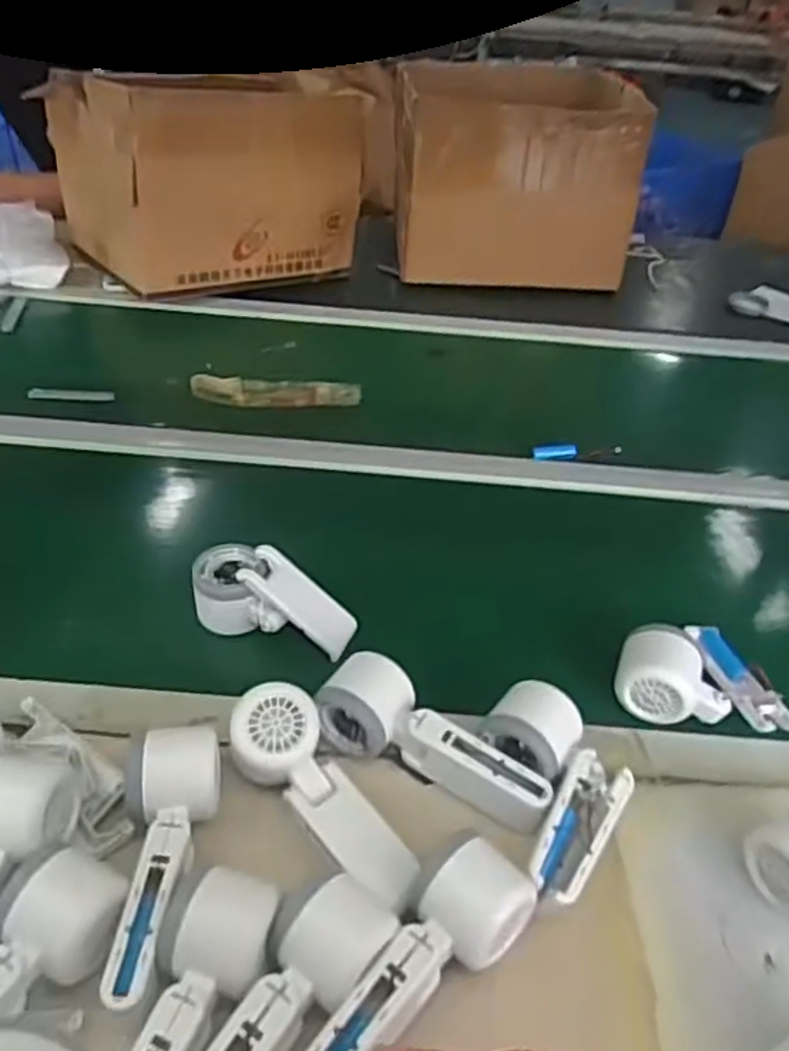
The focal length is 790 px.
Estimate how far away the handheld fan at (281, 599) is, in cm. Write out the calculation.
Edges: (191, 582), (357, 621)
Physical size ≈ 13.6 cm
Apparent size = √((357 - 191)² + (621 - 582)²) = 171 px
Distance from the camera = focal length × physical size / apparent size = 790 × 13.6 / 171 = 62.8 cm
